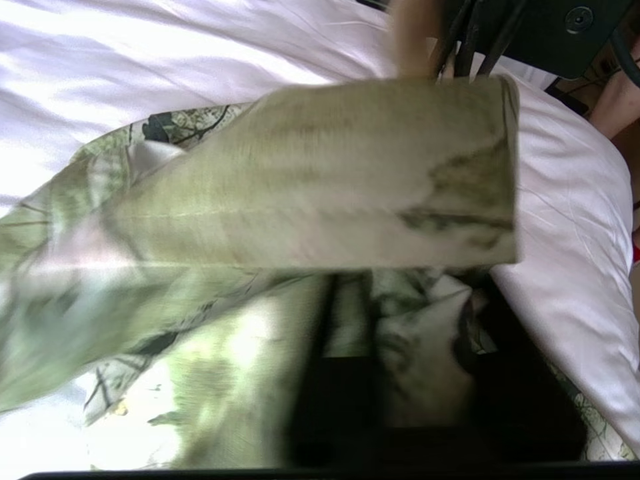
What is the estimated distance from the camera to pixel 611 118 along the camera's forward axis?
1.042m

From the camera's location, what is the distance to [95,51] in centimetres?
30.9

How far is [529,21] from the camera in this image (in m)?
0.154

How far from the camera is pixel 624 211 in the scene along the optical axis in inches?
16.60

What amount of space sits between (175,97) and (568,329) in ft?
1.137

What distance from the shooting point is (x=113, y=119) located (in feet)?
0.947

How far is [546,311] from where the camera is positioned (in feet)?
1.094

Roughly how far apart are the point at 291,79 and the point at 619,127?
1.060 meters

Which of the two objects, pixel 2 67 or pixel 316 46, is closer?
pixel 2 67

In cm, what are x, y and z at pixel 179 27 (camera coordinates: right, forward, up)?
(-10.8, 34.7, 16.3)

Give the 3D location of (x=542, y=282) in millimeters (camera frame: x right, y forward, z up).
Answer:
(185, 347, -36)

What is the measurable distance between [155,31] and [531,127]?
35.4cm

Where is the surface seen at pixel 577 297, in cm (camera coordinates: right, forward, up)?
(22.0, 35.4, -5.0)

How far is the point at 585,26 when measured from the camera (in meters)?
0.148

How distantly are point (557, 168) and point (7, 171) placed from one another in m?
0.436

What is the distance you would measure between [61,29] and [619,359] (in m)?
0.482

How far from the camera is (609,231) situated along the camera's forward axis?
1.295ft

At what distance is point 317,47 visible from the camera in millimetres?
397

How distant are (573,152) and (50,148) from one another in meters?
0.445

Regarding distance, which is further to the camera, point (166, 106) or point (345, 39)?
point (345, 39)

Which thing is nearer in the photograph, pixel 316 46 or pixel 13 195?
pixel 13 195
